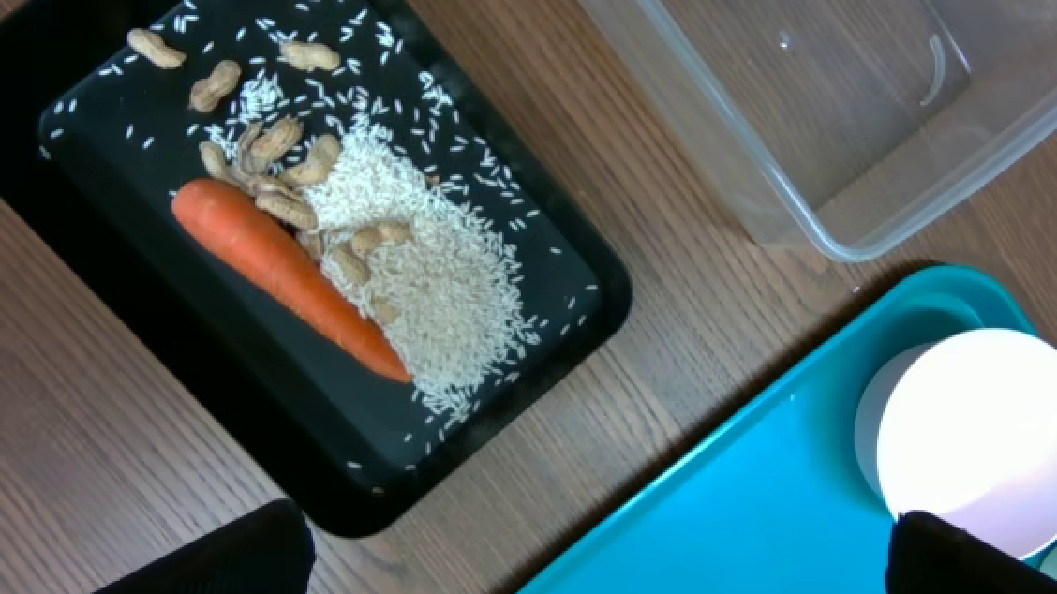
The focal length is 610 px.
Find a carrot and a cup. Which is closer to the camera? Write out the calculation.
Carrot: at (235, 231), depth ≈ 27.9 cm
Cup: at (977, 422), depth ≈ 33.2 cm
Comparison: 27.9 < 33.2
Answer: carrot
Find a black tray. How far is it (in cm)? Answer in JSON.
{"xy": [293, 420], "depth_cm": 30.9}
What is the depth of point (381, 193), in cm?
30.3
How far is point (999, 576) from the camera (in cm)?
7.1
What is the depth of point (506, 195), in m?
0.315
